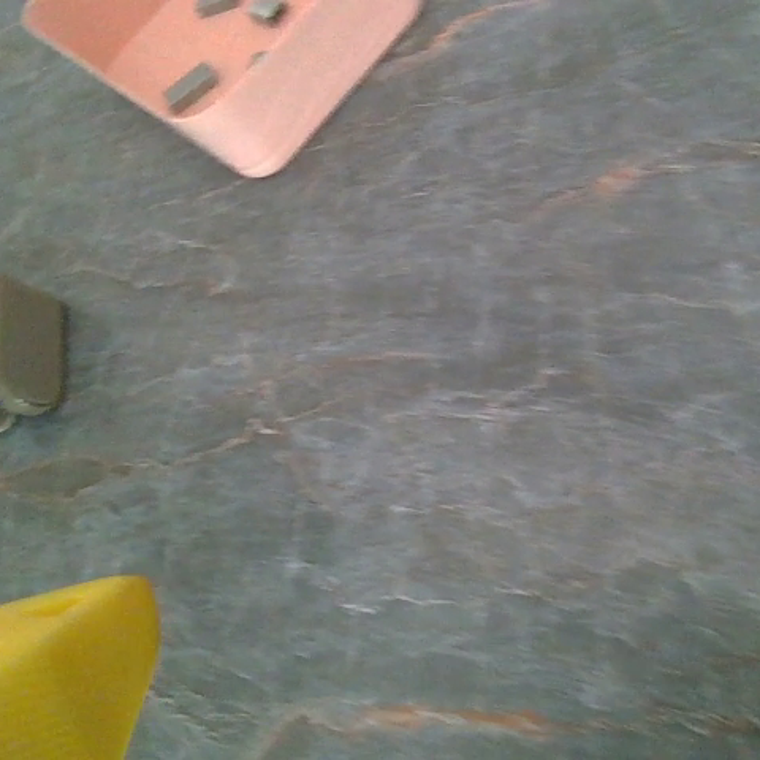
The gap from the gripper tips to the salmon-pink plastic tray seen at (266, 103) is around 21.5 cm.
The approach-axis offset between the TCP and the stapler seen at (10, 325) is 16.4 cm.
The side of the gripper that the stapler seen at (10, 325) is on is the left.
